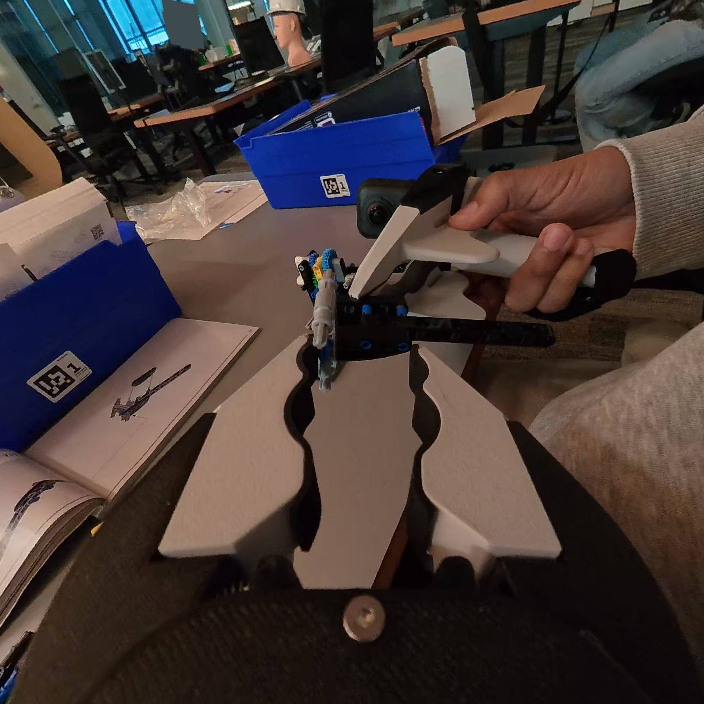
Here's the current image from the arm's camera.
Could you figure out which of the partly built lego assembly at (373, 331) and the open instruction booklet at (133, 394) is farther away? The open instruction booklet is the more distant one.
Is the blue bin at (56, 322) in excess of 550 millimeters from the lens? No.
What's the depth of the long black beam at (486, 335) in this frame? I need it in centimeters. Its depth is about 15.6 centimeters.
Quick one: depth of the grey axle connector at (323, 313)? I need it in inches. Somewhere near 5.1 inches.
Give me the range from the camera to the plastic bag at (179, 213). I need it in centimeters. 63.5 centimeters, roughly.
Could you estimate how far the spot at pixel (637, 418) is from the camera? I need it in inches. I'd estimate 5.3 inches.
